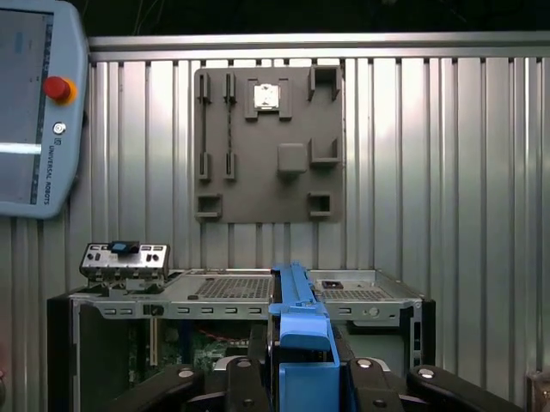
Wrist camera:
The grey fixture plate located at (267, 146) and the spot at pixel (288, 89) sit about 82mm from each other.
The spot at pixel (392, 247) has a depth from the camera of 480mm.
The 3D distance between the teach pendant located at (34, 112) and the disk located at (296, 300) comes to 481mm.
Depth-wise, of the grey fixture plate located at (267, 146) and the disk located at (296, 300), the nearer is the disk.
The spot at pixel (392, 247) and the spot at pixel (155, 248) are 317mm apart.
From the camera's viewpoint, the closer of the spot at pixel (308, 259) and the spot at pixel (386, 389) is the spot at pixel (386, 389).
